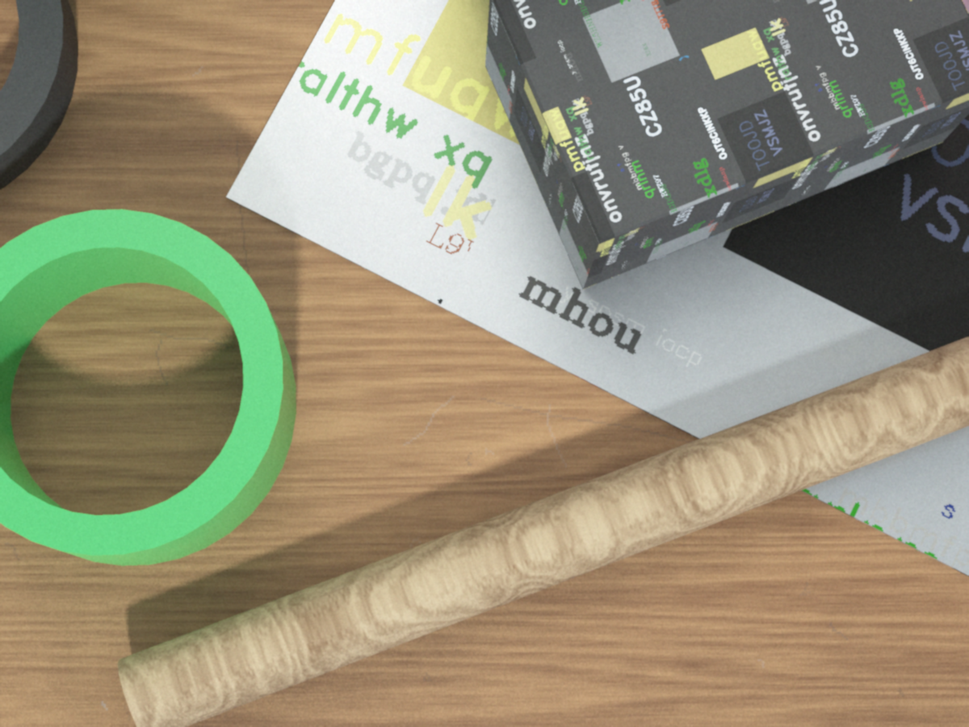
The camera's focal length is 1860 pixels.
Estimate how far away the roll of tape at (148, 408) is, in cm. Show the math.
Physical size ≈ 10.1 cm
Edges: (148, 213), (148, 564)
Size in the image = 564 - 213 = 351 px
Distance from the camera = focal length × physical size / size in the image = 1860 × 10.1 / 351 = 53.5 cm
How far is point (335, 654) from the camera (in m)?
0.534
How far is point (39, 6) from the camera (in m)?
0.564
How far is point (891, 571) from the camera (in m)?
0.565
